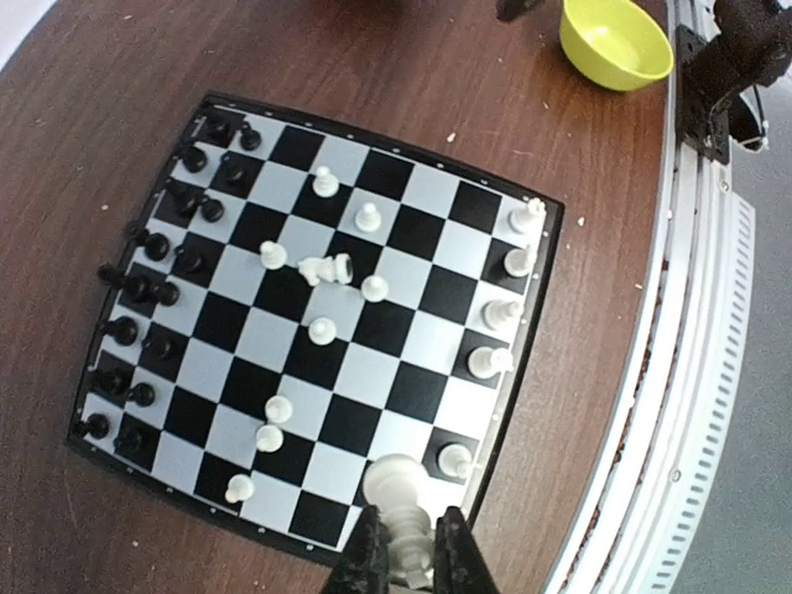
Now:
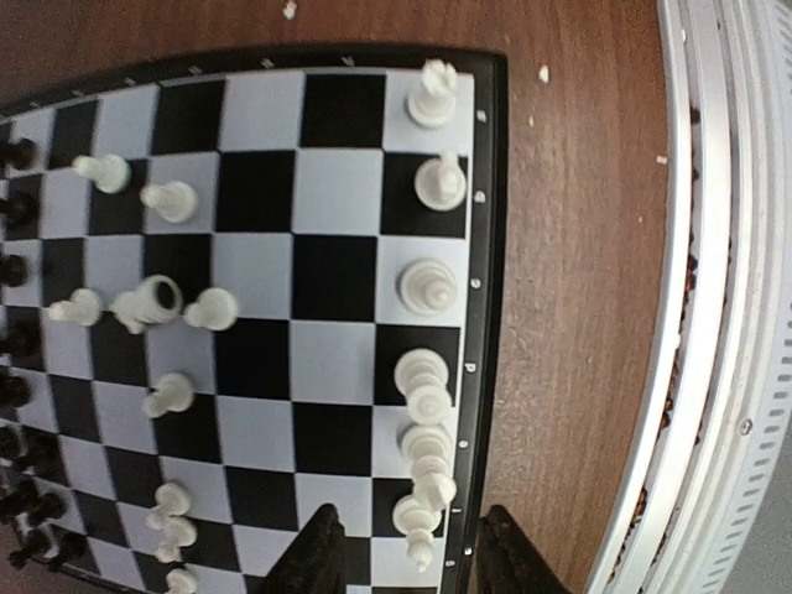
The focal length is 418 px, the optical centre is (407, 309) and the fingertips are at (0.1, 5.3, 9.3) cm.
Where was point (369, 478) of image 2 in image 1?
[431, 425]
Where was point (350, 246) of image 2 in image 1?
[462, 281]
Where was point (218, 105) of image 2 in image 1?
[407, 177]
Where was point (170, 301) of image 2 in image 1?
[349, 273]
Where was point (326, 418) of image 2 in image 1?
[418, 377]
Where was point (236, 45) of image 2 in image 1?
[416, 144]
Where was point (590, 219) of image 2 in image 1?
[590, 309]
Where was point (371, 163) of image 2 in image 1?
[484, 241]
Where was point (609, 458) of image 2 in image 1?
[578, 469]
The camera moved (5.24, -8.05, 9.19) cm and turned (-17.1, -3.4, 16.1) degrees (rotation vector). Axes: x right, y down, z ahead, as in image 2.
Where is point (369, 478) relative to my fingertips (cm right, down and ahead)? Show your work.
Match in image 1: (431, 425)
Lens distortion: small
Corrected for the turn = (431, 425) rotated by (17.1, 3.4, -16.1) degrees = (468, 285)
Shift in y = 285 − 478 = -193 px
Pixels from centre = 285 − 309 = -24 px
Depth = (focal length × move down − pixels from centre × move ahead) ÷ shift = (418 × (-8.05) − (-24) × 9.19) ÷ (-193) = (-3364.9 − (-220.56)) ÷ (-193) = -3144.34 ÷ (-193) = 16.3 cm
Right of the camera ≈ -1.6 cm
Down from the camera ≈ 7.0 cm
Offset = (right, down, depth) − fingertips = (-1.6, 7.0, 16.3) − (0.1, 5.3, 9.3) = (-1.7, 1.7, 7.0) cm
Between the fingers? no
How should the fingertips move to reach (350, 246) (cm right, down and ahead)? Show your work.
Match in image 1: (462, 281)
Lens distortion: small
Corrected for the turn = (462, 281) rotated by (17.1, 3.4, -16.1) degrees = (463, 130)
Shift in y = 130 − 246 = -116 px
Pixels from centre = 130 − 309 = -179 px
Depth = (focal length × move down − pixels from centre × move ahead) ÷ shift = (418 × (-8.05) − (-179) × 9.19) ÷ (-116) = (-3364.9 − (-1645.01)) ÷ (-116) = -1719.89 ÷ (-116) = 14.8 cm
Right of the camera = (x − centre x) × depth ÷ focal length = (350 − 407) × 14.8 ÷ 418 = -2.0 cm
Down from the camera = (y − centre y) × depth ÷ focal length = (246 − 309) × 14.8 ÷ 418 = -2.2 cm
Offset = (right, down, depth) − fingertips = (-2.0, -2.2, 14.8) − (0.1, 5.3, 9.3) = (-2.1, -7.5, 5.5) cm
Between the fingers? no
